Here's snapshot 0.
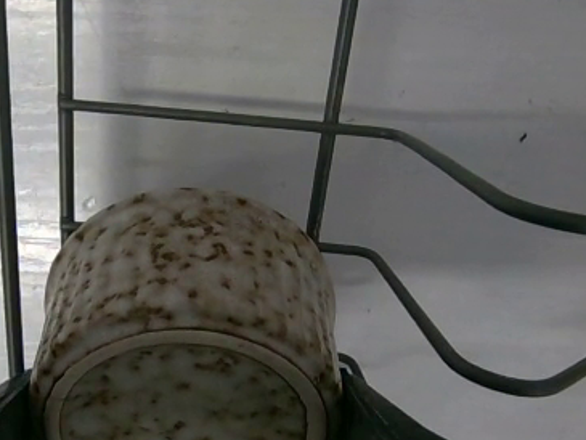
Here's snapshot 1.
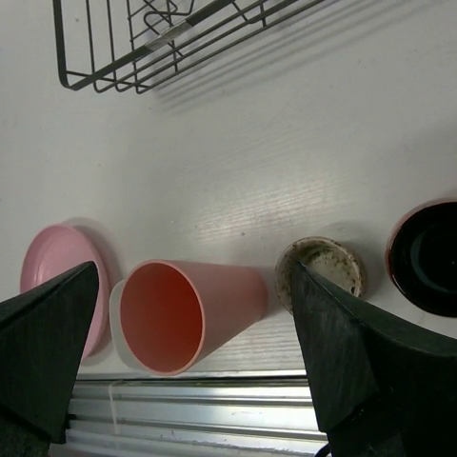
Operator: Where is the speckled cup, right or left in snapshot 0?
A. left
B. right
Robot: A. left
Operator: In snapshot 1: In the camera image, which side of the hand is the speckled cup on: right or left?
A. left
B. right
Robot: B. right
